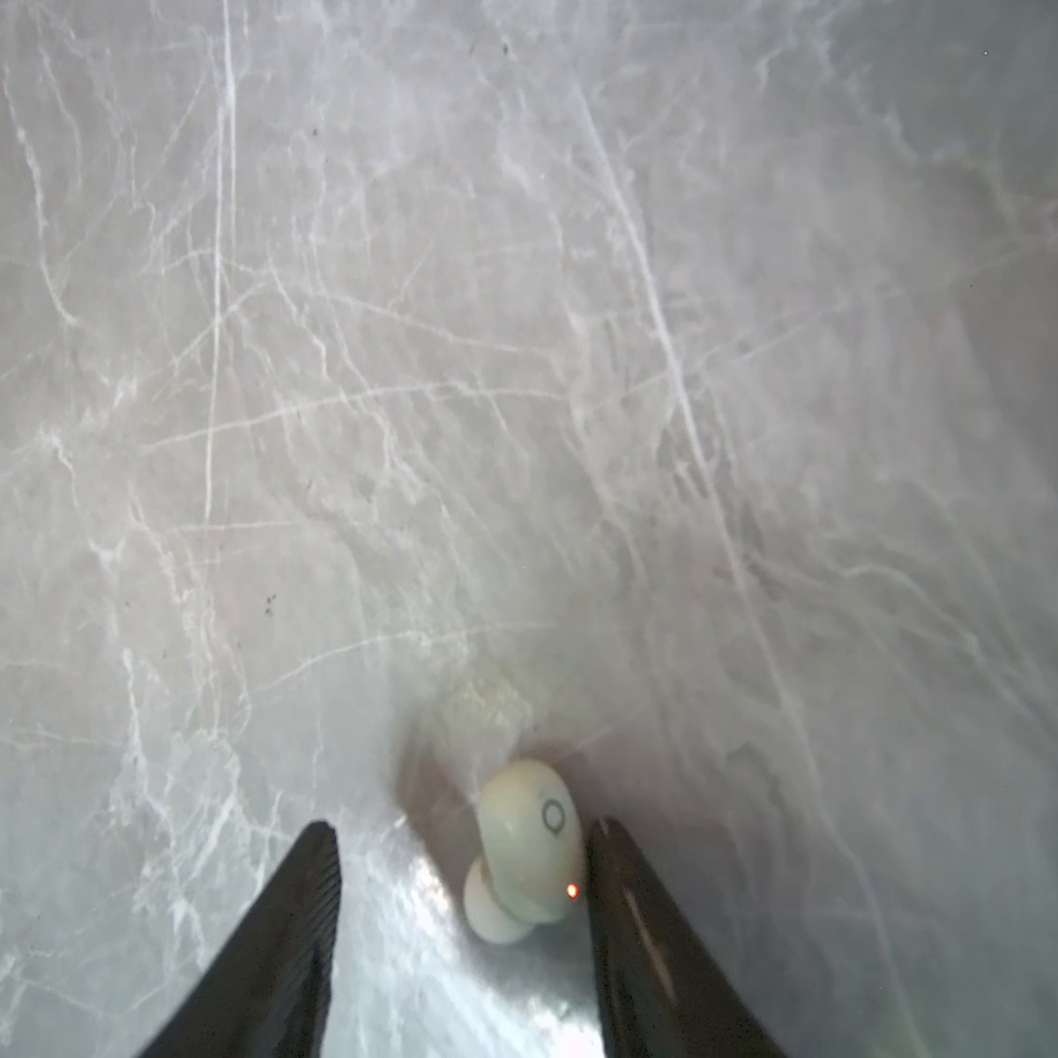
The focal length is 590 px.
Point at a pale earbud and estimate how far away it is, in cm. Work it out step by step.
Location: (527, 847)
Opposite edges: (515, 941), (545, 765)
Span in the image = sqrt((545 - 515)^2 + (941 - 765)^2) = 179 px
Physical span: about 2.9 cm
Distance from the camera = focal length * physical span / span in the image = 590 * 2.9 / 179 = 9.6 cm
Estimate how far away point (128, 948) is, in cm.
13.0
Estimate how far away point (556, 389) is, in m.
0.11
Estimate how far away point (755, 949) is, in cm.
8.9
